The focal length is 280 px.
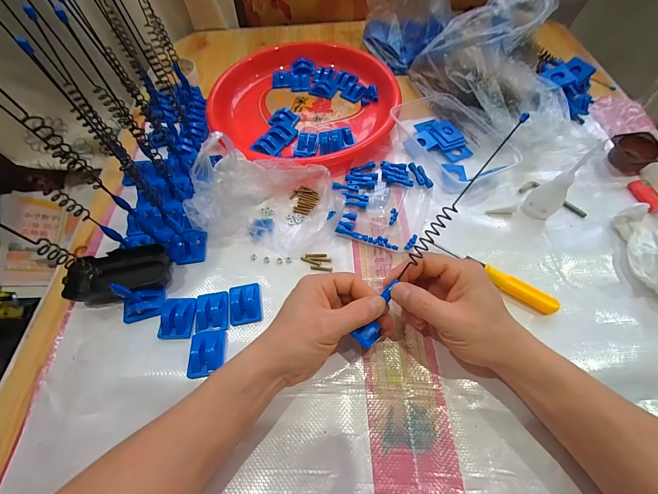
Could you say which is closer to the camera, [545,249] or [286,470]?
[286,470]

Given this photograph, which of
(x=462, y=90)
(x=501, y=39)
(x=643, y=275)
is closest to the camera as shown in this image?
(x=643, y=275)

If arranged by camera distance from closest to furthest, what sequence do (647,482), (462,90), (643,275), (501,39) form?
(647,482)
(643,275)
(501,39)
(462,90)

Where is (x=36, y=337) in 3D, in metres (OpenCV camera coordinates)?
(-0.320, 0.099, 0.310)

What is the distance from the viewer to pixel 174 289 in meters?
0.337

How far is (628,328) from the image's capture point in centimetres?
29.3

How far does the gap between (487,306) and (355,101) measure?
15.95 inches

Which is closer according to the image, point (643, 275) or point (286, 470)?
point (286, 470)

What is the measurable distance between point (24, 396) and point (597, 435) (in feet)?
1.661

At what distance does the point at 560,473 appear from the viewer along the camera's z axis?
9.49 inches

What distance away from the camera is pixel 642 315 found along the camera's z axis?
30.3cm

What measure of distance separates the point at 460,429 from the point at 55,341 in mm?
420

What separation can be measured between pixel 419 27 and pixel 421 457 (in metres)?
0.613

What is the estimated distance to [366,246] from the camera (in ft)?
1.159

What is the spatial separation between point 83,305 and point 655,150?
2.462ft

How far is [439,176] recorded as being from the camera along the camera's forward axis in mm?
403

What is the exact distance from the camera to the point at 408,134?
440 millimetres

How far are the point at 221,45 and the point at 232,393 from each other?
2.306 feet

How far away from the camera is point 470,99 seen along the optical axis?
1.421ft

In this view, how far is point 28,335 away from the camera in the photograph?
0.314 metres

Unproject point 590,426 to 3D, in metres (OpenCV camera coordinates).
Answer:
(0.194, 0.132, 0.210)

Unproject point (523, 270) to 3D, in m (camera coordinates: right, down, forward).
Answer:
(0.227, 0.028, 0.331)

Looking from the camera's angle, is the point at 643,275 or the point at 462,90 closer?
the point at 643,275
